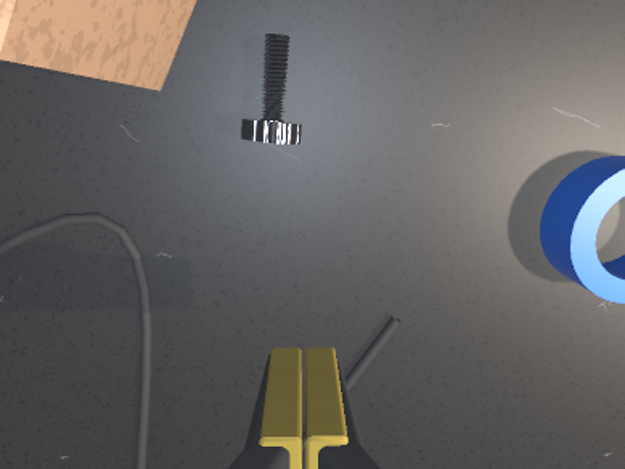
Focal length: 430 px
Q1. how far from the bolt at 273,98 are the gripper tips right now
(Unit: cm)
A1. 8.4

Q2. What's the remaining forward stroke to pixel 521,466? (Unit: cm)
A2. 6.2

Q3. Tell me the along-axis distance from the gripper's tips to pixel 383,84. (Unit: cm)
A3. 6.3

